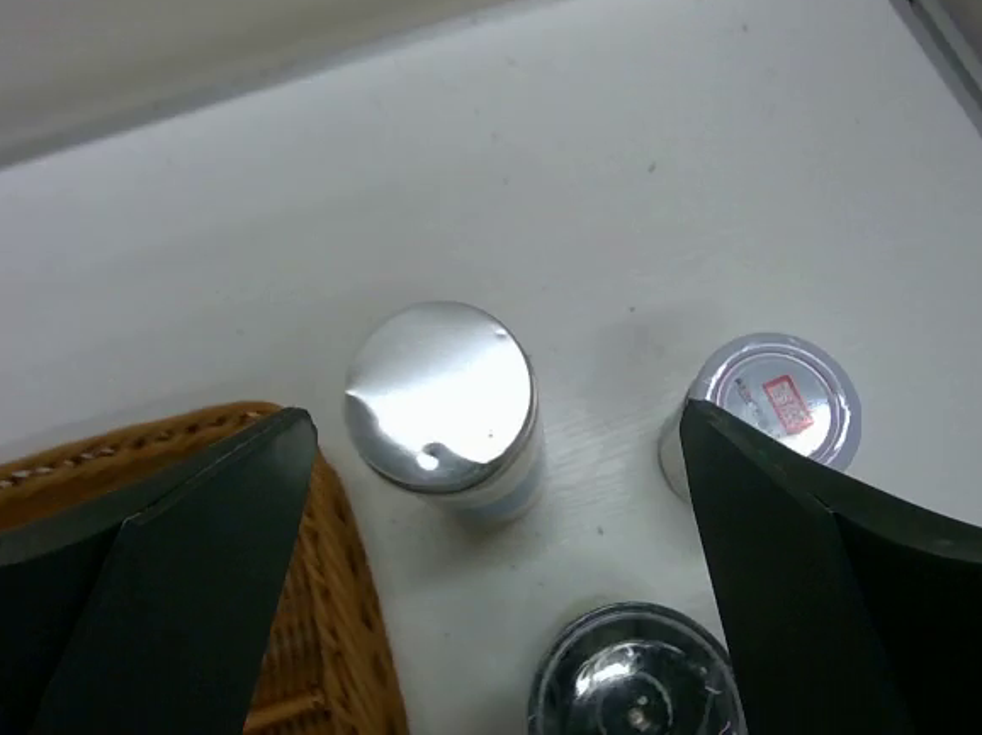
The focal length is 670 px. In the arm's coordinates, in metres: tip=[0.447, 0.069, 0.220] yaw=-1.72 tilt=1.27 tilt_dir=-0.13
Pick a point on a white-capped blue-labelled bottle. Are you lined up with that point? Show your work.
White-capped blue-labelled bottle: pixel (439, 396)
Going straight down, the gripper lands at: (520, 472)
Gap right in the picture ≈ -0.023 m
Gap up in the picture ≈ 0.021 m
Picture right, in the arm's axes = (cos(yaw), sin(yaw)) = (cos(-1.72), sin(-1.72)) = (-0.149, -0.989)
Picture up, in the arm's axes = (-sin(yaw), cos(yaw)) = (0.989, -0.149)
Move = gap right × picture right + gap up × picture up = -0.023 × (-0.149, -0.989) + 0.021 × (0.989, -0.149) = (0.024, 0.020) m
New position = tip + move = (0.447, 0.069) + (0.024, 0.020) = (0.471, 0.089) m
Distance to move = √(0.024² + 0.020²) = 0.031 m
Lined up (within 0.02 m)? 0.031 ≥ 0.02, so no
